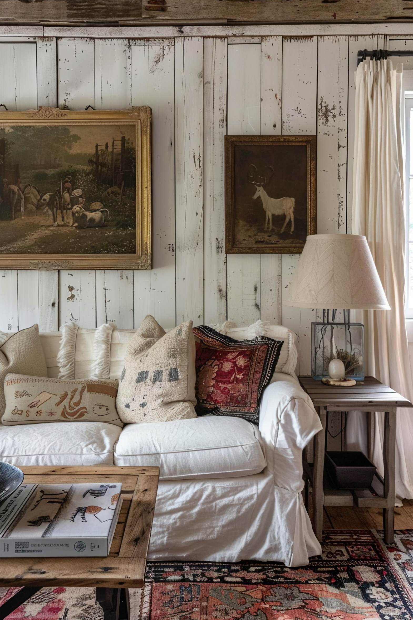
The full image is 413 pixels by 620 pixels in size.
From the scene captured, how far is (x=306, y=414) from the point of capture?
1.90 m

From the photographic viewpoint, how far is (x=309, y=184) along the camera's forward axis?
8.89ft

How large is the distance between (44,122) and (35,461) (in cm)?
187

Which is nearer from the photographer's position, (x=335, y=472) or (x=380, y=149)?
(x=335, y=472)

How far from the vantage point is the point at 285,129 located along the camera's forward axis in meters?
2.73

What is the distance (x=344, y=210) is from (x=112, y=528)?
221 centimetres

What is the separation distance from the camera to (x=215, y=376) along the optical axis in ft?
7.40

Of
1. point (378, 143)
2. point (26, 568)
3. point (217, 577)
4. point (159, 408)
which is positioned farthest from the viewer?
point (378, 143)

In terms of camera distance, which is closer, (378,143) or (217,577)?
(217,577)

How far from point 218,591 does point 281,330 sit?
4.02 feet

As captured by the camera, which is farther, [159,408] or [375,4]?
[375,4]

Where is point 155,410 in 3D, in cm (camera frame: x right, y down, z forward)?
(-23, 45, 215)

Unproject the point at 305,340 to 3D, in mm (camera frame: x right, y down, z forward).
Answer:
(587, 177, 2794)

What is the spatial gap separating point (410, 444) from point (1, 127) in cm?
292

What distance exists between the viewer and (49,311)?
2.79m

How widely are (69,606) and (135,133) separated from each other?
228 centimetres

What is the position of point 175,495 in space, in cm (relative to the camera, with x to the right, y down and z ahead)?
(-12, 74, 189)

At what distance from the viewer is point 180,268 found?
2770 mm

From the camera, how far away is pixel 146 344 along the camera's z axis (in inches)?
91.4

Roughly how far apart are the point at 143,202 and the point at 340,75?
1355 millimetres

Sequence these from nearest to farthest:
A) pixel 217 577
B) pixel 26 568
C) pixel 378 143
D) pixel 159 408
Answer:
pixel 26 568 → pixel 217 577 → pixel 159 408 → pixel 378 143

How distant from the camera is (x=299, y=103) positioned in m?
2.72

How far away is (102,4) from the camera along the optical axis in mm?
2646
